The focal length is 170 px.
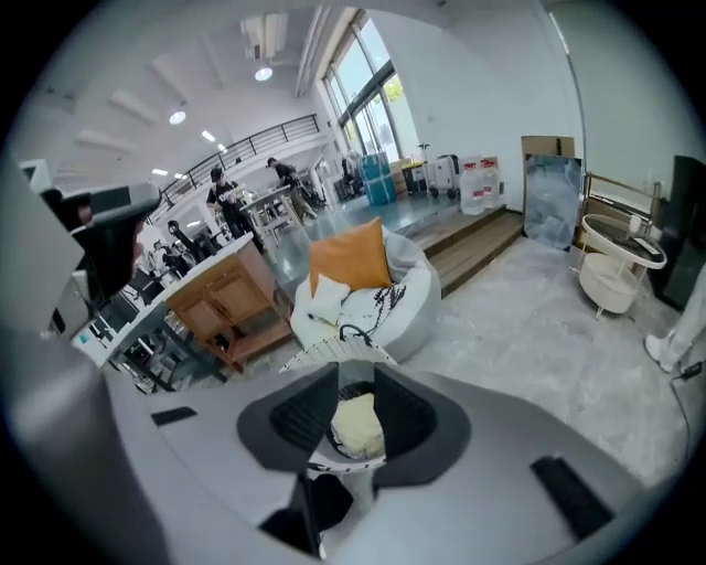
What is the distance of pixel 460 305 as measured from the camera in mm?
971

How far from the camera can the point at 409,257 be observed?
0.832 metres

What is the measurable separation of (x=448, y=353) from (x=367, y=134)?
5421mm

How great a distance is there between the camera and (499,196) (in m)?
1.531

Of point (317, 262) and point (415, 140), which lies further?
point (415, 140)

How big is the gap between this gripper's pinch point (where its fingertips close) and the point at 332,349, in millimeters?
520

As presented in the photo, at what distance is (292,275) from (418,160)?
3349 mm

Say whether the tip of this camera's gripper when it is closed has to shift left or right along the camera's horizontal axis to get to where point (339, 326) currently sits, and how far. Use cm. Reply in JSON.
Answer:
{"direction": "left", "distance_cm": 9.1}

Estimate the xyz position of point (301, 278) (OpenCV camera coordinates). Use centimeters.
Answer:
(-46.8, -2.3, 135.3)

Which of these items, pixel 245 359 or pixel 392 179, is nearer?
pixel 245 359

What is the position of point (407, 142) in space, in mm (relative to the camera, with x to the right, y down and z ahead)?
(1104, -3058, 2961)

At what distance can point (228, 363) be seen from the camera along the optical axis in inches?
38.40

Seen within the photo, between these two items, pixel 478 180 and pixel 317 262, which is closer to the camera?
pixel 317 262

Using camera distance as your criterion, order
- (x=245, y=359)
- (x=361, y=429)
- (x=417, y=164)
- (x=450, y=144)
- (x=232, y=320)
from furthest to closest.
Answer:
(x=417, y=164)
(x=450, y=144)
(x=245, y=359)
(x=232, y=320)
(x=361, y=429)

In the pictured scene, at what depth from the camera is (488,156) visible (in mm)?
1560

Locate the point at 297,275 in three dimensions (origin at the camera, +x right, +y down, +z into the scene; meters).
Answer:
(-0.520, -0.052, 1.387)

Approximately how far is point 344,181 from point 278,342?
6.020m

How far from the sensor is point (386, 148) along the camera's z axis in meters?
3.562

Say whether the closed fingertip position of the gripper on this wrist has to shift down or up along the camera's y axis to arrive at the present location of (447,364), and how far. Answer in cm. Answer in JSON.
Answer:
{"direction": "down", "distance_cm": 36.1}

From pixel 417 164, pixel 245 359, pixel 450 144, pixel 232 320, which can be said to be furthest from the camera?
pixel 417 164

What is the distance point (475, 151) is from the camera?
5.486 ft

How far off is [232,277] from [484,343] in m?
1.393

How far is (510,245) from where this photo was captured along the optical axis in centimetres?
124.5

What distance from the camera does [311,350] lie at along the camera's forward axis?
55.9cm

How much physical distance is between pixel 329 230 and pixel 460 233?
1828mm

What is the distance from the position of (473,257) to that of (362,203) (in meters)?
3.114

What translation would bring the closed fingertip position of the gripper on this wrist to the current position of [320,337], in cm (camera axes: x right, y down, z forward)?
(-19.3, 24.9, 75.6)
